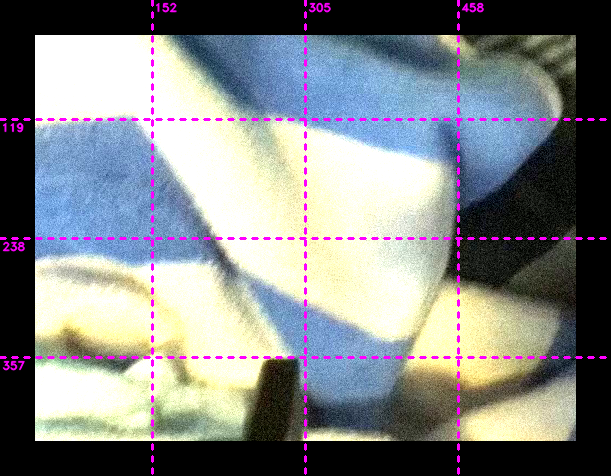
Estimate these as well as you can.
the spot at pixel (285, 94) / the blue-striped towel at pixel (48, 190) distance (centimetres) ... 11.1
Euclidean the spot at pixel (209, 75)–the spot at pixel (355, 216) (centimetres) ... 8.4
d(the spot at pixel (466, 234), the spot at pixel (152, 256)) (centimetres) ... 15.0
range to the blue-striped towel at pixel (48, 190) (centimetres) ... 35.6
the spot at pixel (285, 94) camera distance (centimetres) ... 34.4
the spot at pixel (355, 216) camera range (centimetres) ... 34.1
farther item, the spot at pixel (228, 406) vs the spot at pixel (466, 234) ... spot at pixel (466, 234)
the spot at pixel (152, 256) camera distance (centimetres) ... 34.3
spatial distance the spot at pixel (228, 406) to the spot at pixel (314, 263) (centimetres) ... 6.9
